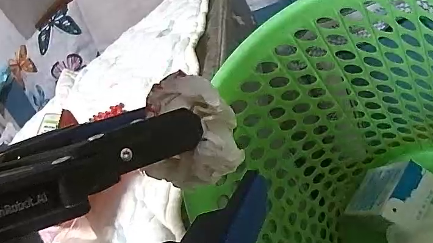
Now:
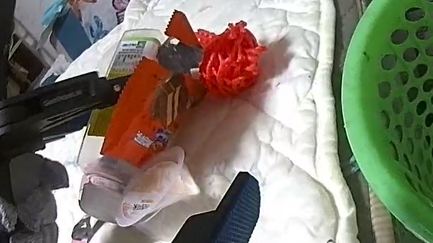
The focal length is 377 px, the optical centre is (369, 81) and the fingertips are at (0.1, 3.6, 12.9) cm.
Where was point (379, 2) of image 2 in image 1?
[218, 80]
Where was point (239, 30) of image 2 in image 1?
[118, 112]
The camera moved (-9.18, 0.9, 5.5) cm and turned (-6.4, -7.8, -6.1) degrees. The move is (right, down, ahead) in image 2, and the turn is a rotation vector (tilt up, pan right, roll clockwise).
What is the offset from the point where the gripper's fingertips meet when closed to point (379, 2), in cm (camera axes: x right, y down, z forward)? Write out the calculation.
Same point in image 1: (218, 80)
Lens distortion: too large to triangulate
Depth by eye ≈ 25.8 cm
Right of the camera = (x - centre x) × depth / focal length = (379 - 369) × 25.8 / 377 = 0.7 cm
Down from the camera = (y - centre y) × depth / focal length = (2 - 81) × 25.8 / 377 = -5.4 cm
From the fingertips = (right, down, depth) - fingertips = (0.7, -5.4, 25.8) - (0.1, 3.6, 12.9) = (0.6, -9.0, 12.9) cm
If I closed now, would that point be between the fingertips? no
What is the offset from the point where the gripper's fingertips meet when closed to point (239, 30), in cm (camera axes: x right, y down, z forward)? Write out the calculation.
Same point in image 1: (118, 112)
Lens distortion: too large to triangulate
Depth by eye ≈ 26.3 cm
Right of the camera ≈ -9.5 cm
Down from the camera ≈ -3.7 cm
From the fingertips = (right, down, depth) - fingertips = (-9.5, -3.7, 26.3) - (0.1, 3.6, 12.9) = (-9.6, -7.3, 13.4) cm
If I closed now, would that point be between the fingertips? no
